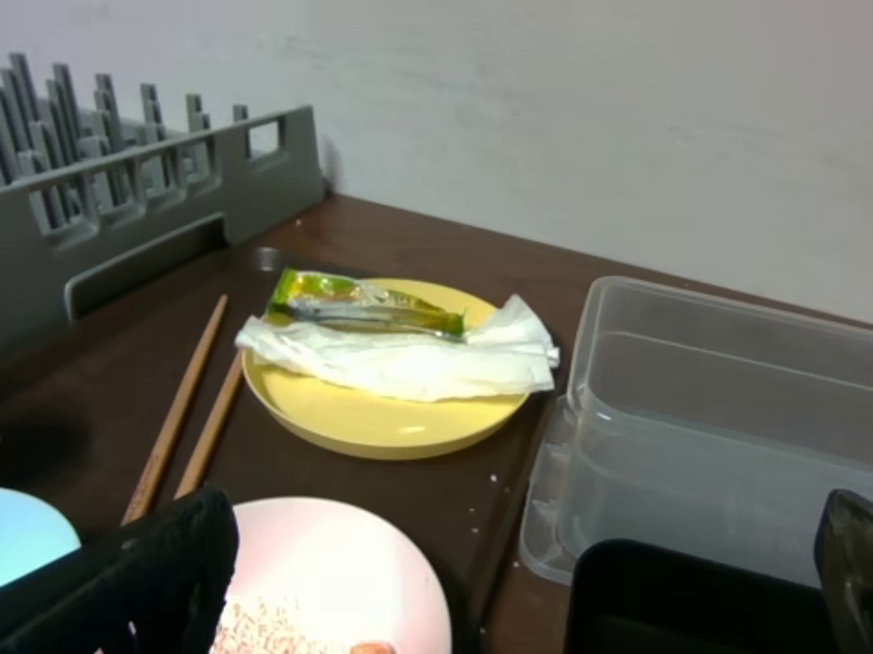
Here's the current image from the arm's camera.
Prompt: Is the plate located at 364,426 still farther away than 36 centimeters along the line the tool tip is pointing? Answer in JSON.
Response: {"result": false}

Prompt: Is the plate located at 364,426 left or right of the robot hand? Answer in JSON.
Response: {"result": "left"}

